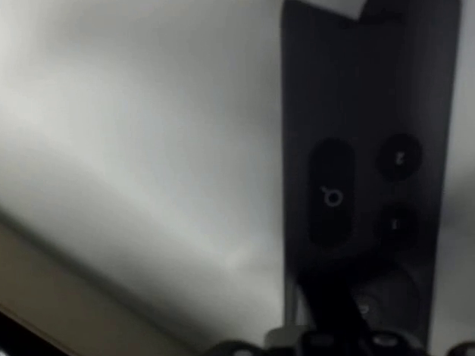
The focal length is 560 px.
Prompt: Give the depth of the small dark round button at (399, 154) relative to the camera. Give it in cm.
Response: Depth: 15.3 centimeters.

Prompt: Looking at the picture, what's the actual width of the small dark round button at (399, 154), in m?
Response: Looks like 0.012 meters.

